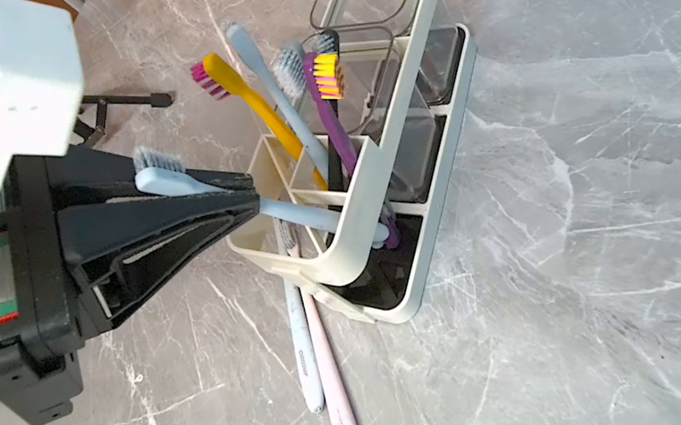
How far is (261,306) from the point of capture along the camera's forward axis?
43.9 cm

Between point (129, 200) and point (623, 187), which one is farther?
point (623, 187)

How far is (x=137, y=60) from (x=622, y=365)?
0.628 m

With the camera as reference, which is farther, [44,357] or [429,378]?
[429,378]

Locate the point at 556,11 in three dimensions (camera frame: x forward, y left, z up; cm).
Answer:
(40.5, -17.2, 15.0)

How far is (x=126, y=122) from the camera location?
64.0 cm

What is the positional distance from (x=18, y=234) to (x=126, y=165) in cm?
4.4

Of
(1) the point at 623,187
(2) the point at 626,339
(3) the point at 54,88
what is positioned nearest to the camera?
(3) the point at 54,88

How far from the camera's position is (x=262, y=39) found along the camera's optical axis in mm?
579

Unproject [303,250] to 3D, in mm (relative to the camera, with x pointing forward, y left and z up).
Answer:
(311, 20, -18)

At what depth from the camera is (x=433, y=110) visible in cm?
40.5

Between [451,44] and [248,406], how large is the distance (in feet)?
0.979

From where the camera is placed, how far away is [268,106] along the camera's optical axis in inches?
11.46

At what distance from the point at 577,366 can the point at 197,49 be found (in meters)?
0.514

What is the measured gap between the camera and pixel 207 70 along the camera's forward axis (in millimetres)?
263

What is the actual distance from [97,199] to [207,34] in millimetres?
472

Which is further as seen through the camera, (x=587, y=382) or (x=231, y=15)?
(x=231, y=15)

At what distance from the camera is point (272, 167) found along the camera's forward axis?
0.334 metres

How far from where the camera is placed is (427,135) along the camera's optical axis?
1.312 ft

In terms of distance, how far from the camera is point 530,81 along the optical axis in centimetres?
39.2

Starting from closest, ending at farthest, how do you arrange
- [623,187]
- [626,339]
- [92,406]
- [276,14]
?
[626,339]
[623,187]
[92,406]
[276,14]

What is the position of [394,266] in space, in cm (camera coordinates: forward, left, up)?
(37.3, -3.8, -3.3)

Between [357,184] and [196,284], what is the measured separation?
0.802ft
